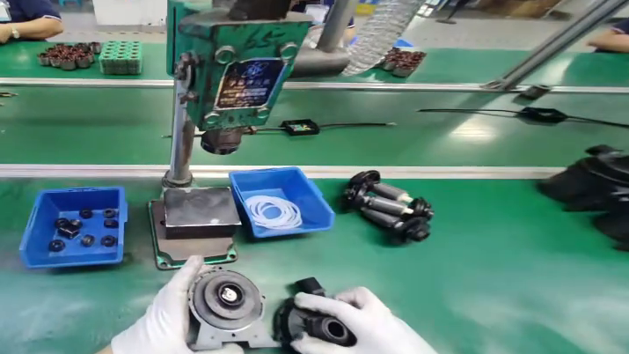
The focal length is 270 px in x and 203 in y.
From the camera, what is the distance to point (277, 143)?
2.386ft

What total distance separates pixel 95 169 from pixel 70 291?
0.893ft

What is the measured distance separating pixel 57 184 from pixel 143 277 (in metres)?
0.26

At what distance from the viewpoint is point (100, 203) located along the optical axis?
1.116ft

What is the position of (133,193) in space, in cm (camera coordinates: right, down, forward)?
(-27.1, 4.1, 38.2)

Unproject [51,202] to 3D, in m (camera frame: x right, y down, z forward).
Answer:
(-0.348, 0.054, 0.281)

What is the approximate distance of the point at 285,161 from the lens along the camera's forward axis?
760 millimetres

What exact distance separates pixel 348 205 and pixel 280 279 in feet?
0.67

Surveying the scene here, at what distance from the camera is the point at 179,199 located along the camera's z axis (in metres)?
0.33

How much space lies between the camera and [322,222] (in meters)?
0.46

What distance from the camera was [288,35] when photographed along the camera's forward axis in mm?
156

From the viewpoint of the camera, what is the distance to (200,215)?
324 millimetres

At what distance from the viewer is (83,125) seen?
507 mm

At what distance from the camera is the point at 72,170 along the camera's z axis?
0.38 meters

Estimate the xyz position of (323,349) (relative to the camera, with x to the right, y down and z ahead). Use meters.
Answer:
(0.006, 0.220, 0.313)
